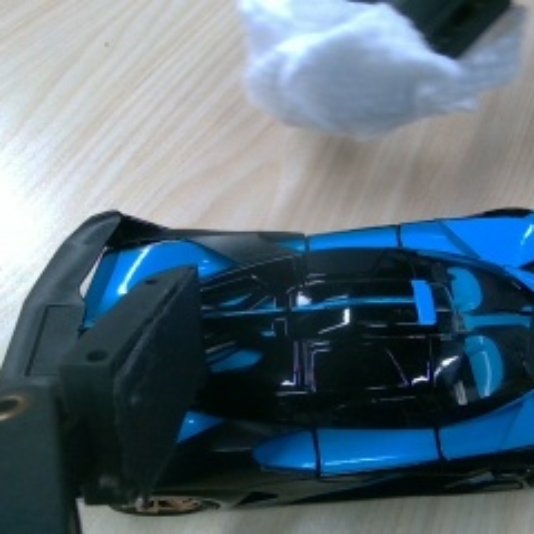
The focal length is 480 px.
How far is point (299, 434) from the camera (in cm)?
8.9
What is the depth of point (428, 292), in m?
0.100
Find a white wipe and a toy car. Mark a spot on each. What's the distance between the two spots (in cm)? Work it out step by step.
White wipe: pixel (348, 76), depth ≈ 11.5 cm
Toy car: pixel (370, 397), depth ≈ 9.5 cm
Difference across the image ≈ 7.1 cm
Depth difference = 11.5 − 9.5 = 2.0 cm
Straight-line distance = √(difference across the image² + depth difference²) = √(7.1² + 2.0²) = 7.4 cm
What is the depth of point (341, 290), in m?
0.100
